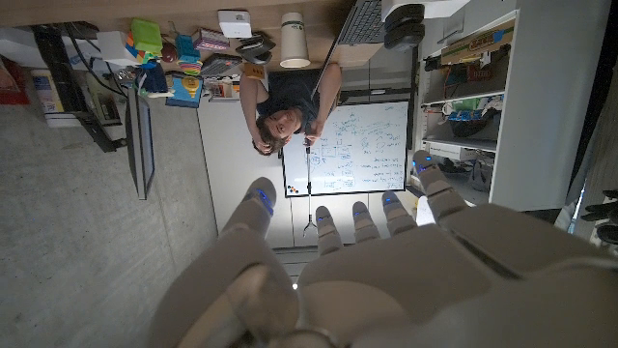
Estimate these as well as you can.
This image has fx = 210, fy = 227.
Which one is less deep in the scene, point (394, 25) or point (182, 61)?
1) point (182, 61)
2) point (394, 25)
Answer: 2
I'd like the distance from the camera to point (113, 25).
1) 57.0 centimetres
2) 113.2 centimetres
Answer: 1
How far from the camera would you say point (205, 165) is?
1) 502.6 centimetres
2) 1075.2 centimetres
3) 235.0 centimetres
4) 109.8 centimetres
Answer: 3
